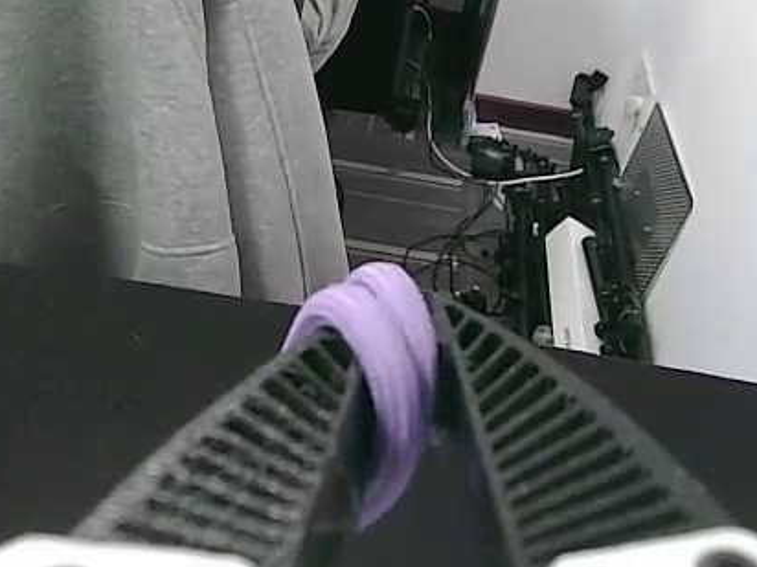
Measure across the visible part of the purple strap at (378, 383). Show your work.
Actual size ~ 2.9 cm
Edges: (337, 285), (415, 469)
Size in the image = sqrt((415 - 337)**2 + (469 - 285)**2) = 200 px
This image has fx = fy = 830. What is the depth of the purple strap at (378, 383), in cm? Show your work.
Depth = focal length * actual size / size in the image = 830 * 2.9 / 200 = 12.0 cm
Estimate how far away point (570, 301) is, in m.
1.387
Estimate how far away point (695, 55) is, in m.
1.352
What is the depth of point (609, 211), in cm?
155.8
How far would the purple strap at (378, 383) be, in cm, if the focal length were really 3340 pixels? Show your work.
Depth = focal length * actual size / size in the image = 3340 * 2.9 / 200 = 48.4 cm
